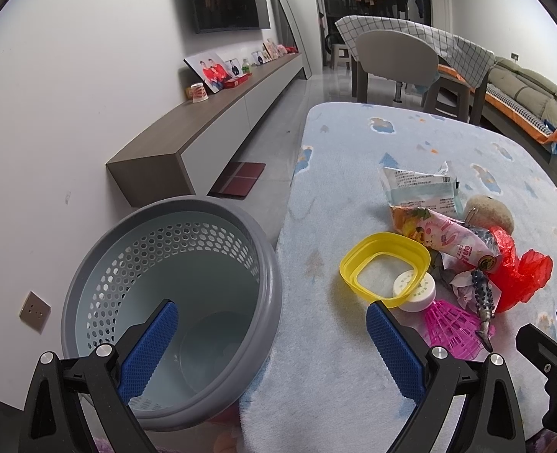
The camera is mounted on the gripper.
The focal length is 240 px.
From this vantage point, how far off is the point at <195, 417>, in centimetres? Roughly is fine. ~11 cm
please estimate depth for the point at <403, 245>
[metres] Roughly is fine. ~0.20 m
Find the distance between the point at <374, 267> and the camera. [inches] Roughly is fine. ~8 in
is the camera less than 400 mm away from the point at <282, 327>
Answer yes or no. yes
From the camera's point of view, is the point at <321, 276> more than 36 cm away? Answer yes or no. no
